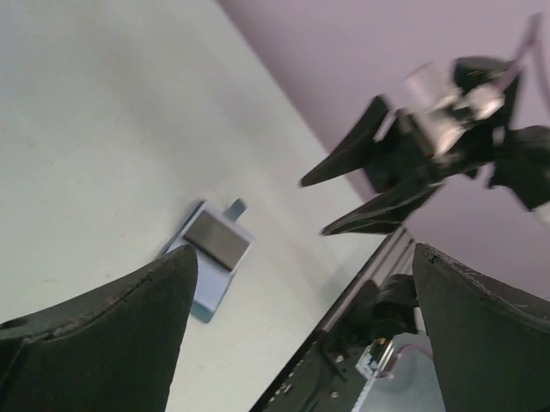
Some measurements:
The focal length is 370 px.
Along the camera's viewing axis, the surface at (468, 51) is 63.6 cm out.
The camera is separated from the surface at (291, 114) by 81.0 cm.
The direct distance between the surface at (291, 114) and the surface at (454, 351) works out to 74.8 cm.
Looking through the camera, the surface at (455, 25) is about 63.3 cm away.
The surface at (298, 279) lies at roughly 62.7 cm from the camera.
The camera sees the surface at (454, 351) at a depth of 10.3 cm.
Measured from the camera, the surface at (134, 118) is 58.3 cm away.
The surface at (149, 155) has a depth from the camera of 57.0 cm.
